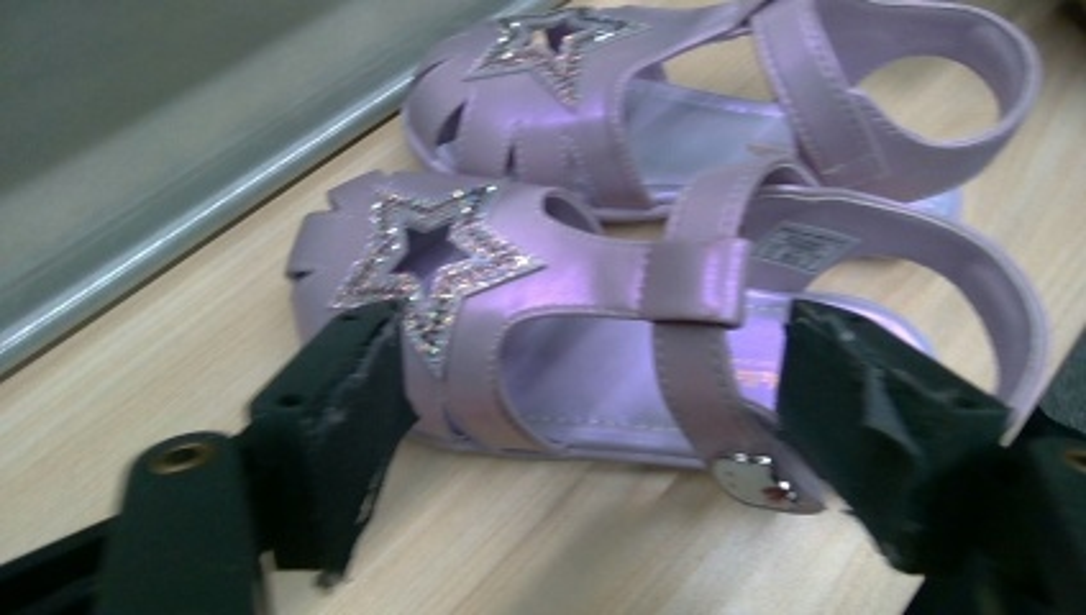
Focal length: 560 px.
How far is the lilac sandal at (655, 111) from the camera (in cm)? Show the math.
Real span ≈ 16.7 cm
Edge pixels: (405, 123), (1035, 93)
Span in pixels = √((1035 - 405)² + (123 - 93)²) = 631 px
Distance from the camera = focal length × real span / span in pixels = 560 × 16.7 / 631 = 14.8 cm
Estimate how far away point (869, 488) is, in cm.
7.4
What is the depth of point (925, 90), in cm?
21.7
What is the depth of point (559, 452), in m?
0.141
